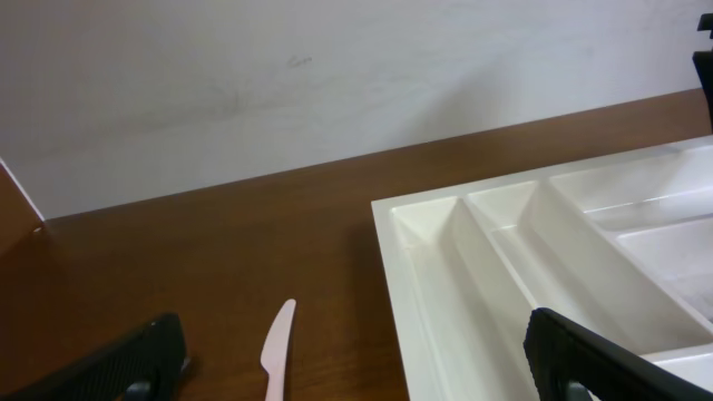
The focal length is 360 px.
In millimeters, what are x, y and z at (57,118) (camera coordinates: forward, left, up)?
(567, 476, 132)

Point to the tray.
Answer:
(423,291)

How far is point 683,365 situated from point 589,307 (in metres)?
0.090

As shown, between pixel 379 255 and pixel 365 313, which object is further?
pixel 379 255

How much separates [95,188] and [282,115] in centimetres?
35.7

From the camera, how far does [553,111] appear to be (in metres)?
0.614

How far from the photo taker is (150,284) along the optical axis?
1.377 ft

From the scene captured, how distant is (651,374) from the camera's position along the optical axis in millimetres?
60

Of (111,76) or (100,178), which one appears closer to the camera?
(111,76)

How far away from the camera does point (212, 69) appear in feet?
1.800

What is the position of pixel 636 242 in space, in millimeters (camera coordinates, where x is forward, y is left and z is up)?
(287, -224, -33)

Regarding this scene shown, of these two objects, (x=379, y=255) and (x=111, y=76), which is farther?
(x=111, y=76)

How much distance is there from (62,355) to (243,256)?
19.1 cm

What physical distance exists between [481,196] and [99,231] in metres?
0.568

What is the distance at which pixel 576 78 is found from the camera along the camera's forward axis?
59.0cm

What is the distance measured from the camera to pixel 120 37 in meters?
0.522

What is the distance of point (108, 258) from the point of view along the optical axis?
0.488 metres

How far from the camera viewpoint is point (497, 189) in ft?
1.211
